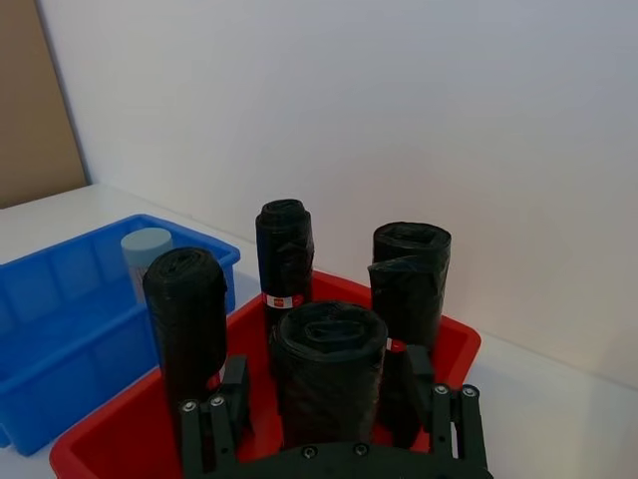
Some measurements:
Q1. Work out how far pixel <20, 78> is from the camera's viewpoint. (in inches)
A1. 25.4 inches

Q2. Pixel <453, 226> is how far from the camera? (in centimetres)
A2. 38.5 centimetres

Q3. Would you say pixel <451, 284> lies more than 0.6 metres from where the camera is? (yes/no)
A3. no

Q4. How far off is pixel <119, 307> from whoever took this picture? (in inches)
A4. 17.2 inches

